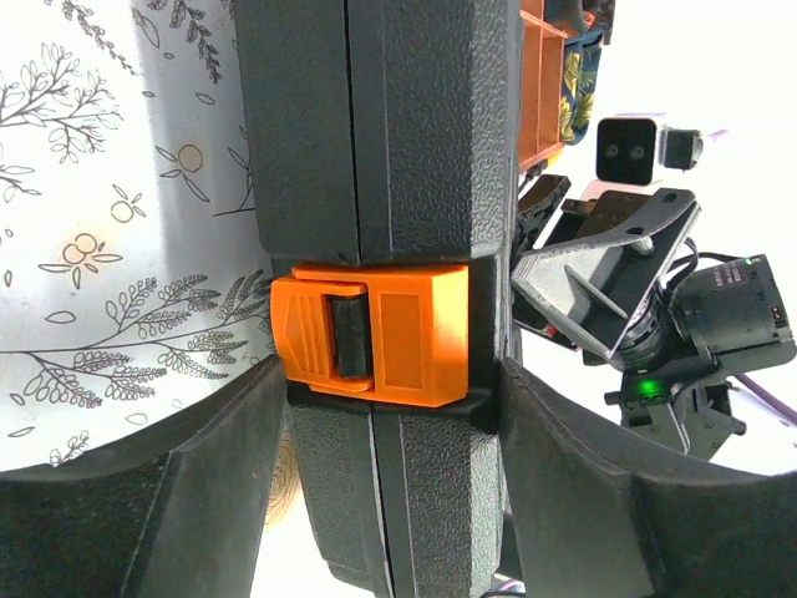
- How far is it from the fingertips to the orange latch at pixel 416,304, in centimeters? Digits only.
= 3.4
